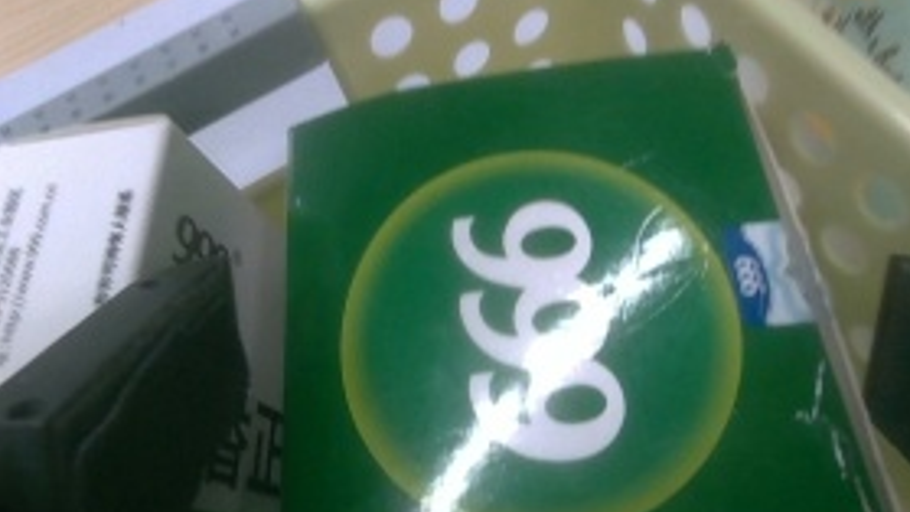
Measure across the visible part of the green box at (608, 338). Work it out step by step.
Physical span ≈ 7.3 cm
Endpoints: (289, 337), (821, 340)
Span in the image = √((821 − 289)² + (340 − 337)²) = 532 px
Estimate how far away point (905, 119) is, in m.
0.101
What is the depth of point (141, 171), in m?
0.098
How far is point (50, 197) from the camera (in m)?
0.098
